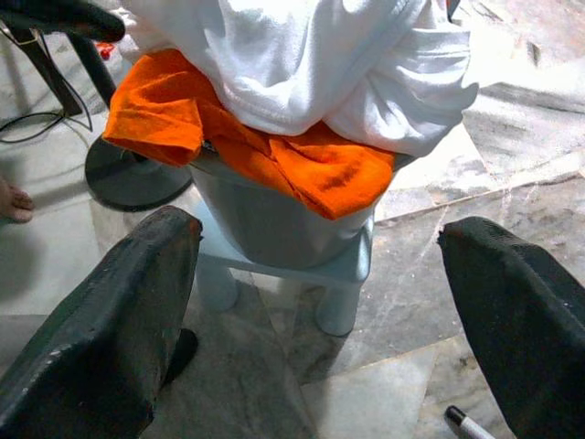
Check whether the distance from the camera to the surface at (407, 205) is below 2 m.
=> yep
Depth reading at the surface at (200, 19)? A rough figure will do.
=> approximately 0.26 m
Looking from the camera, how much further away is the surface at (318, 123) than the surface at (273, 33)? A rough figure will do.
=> approximately 0.05 m
